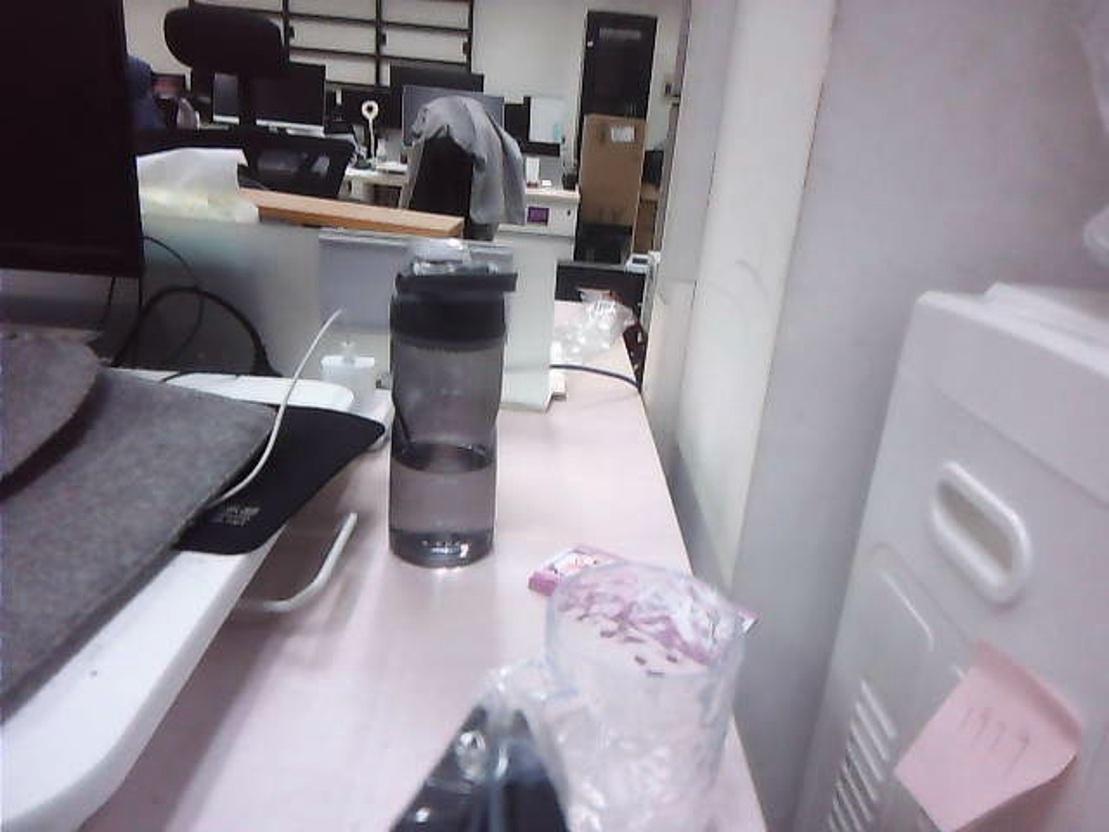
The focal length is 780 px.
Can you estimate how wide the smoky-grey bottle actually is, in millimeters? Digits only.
66
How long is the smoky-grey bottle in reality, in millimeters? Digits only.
210
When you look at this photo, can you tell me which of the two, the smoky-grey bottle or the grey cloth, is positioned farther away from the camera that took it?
smoky-grey bottle
